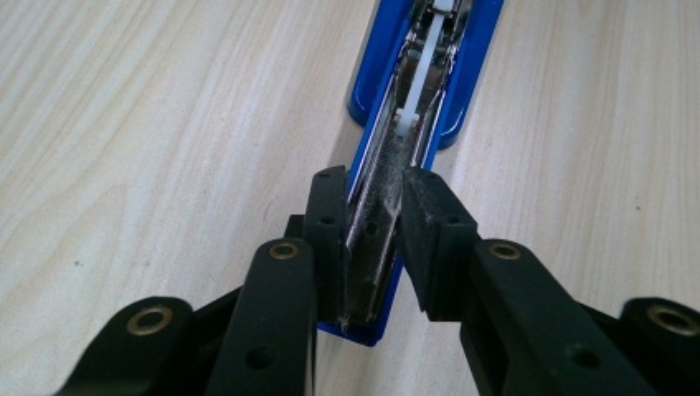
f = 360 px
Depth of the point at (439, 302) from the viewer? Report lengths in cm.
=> 8.0
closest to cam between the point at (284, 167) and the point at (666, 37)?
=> point at (284, 167)
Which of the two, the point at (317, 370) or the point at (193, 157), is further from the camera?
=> point at (193, 157)
